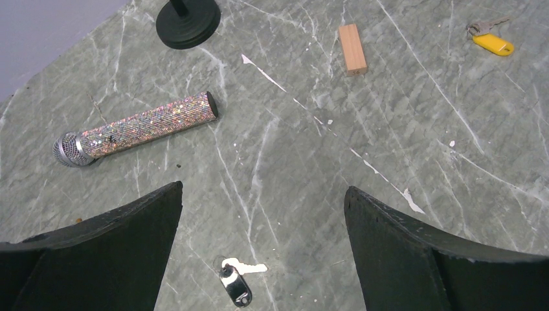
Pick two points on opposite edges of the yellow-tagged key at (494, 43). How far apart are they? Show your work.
True size ≈ 4.5 cm
Edges: (476, 35), (511, 52)
Size in the image = √((511 - 476)² + (52 - 35)²) = 39 px
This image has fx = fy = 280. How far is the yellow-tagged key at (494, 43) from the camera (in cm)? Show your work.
Depth = focal length × true size / size in the image = 280 × 4.5 / 39 = 32.3 cm
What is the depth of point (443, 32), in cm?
37.1
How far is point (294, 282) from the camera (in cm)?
30.5
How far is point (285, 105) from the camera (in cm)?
38.1
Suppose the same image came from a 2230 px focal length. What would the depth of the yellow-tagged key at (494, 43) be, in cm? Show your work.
Depth = focal length × true size / size in the image = 2230 × 4.5 / 39 = 257.3 cm
